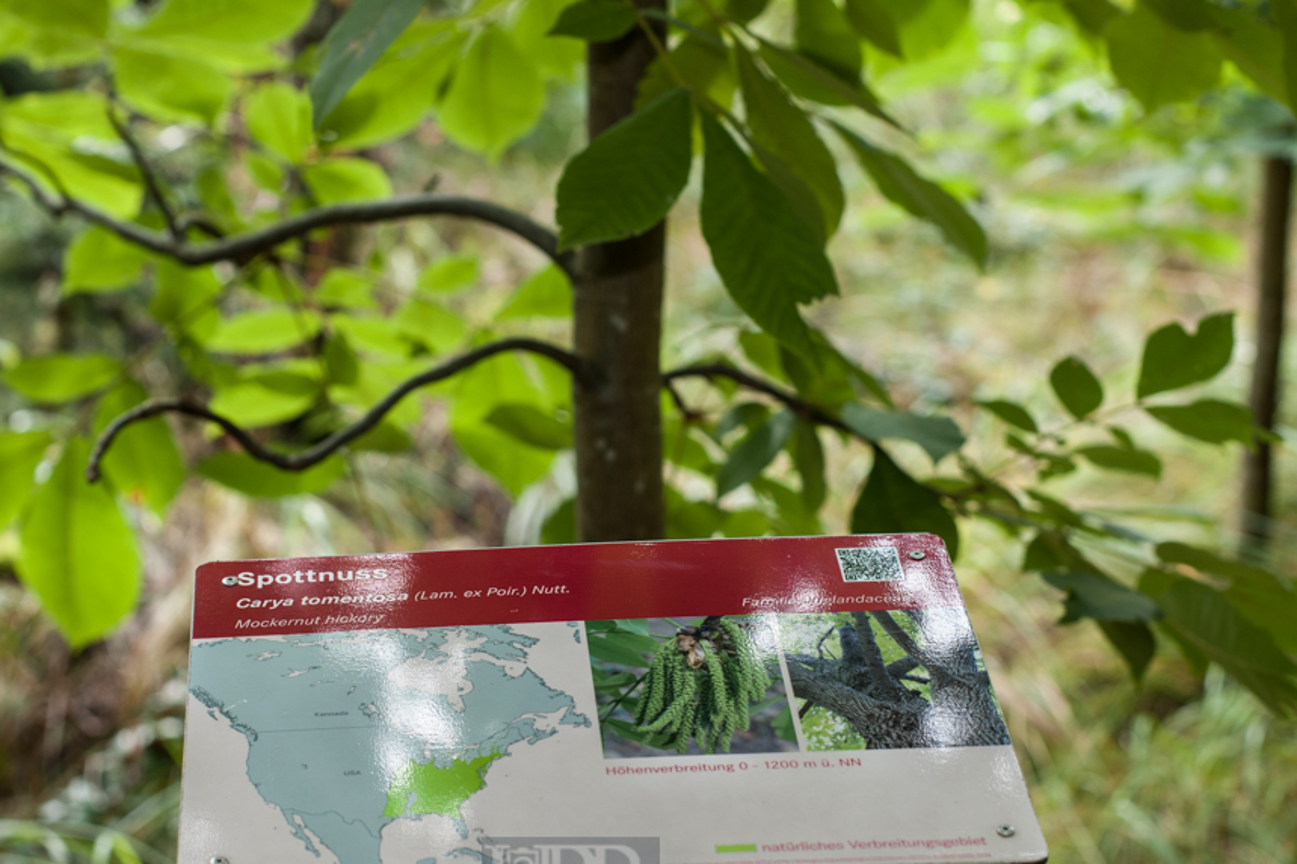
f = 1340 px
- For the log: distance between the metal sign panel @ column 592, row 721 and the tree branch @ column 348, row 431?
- They're about 21.0 cm apart.
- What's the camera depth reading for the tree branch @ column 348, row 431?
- I'd estimate 61.7 cm.
